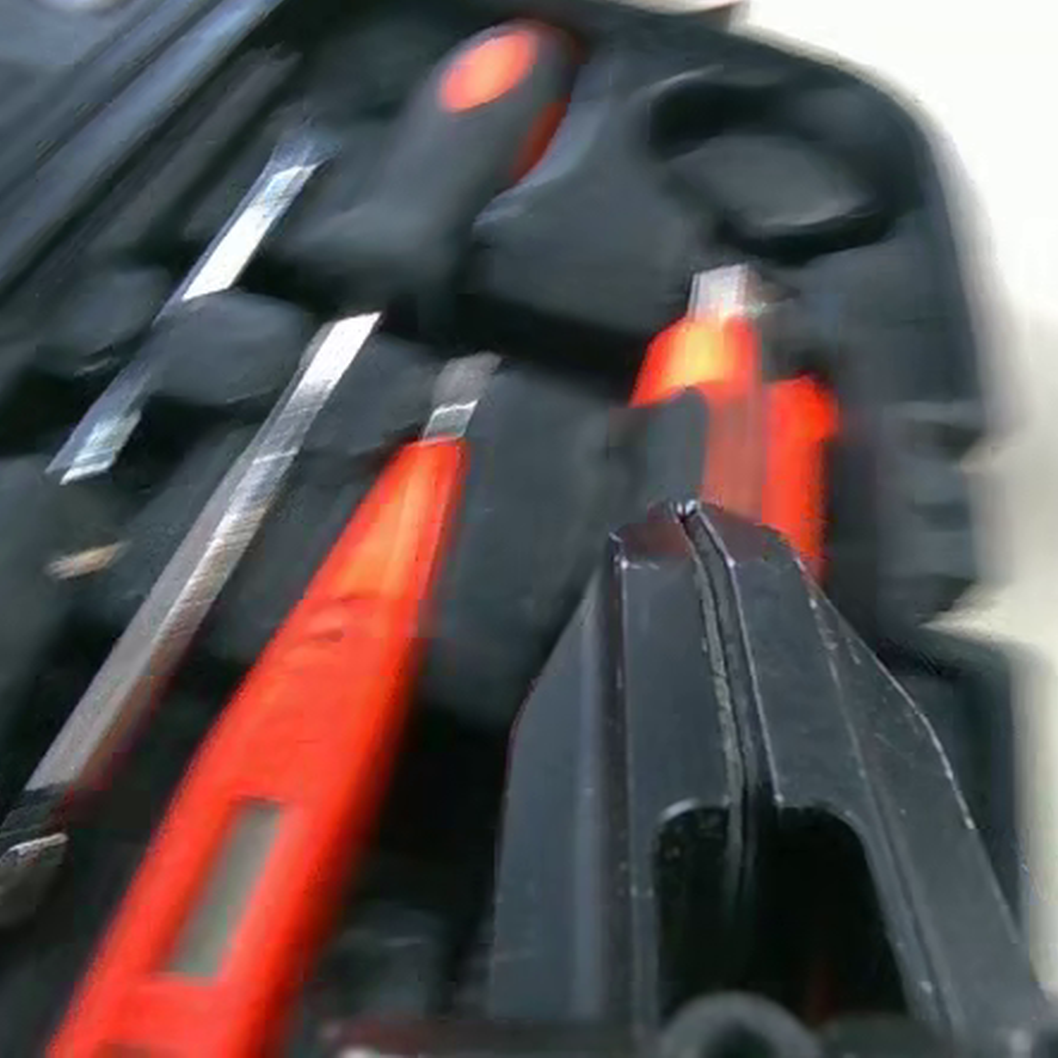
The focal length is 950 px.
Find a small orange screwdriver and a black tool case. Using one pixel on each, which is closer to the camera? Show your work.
Small orange screwdriver: at (230, 908), depth ≈ 8.5 cm
Black tool case: at (748, 880), depth ≈ 5.7 cm
Depths: 5.7 < 8.5
Answer: black tool case
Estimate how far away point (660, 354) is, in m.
0.14
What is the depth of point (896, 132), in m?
0.19
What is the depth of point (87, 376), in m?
0.12
